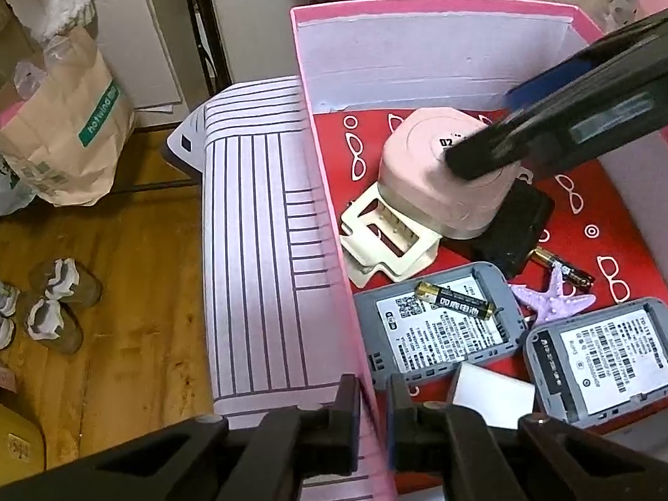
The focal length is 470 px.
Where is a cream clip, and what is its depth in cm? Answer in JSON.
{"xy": [387, 246], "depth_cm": 26.4}
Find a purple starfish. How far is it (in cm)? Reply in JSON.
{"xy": [552, 300], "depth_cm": 24.9}
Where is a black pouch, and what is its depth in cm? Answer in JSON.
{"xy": [519, 228], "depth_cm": 26.7}
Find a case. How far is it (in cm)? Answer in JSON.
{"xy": [438, 183], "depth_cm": 23.8}
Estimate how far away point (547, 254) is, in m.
0.268
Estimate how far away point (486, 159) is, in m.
0.181
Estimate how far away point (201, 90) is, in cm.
127.2
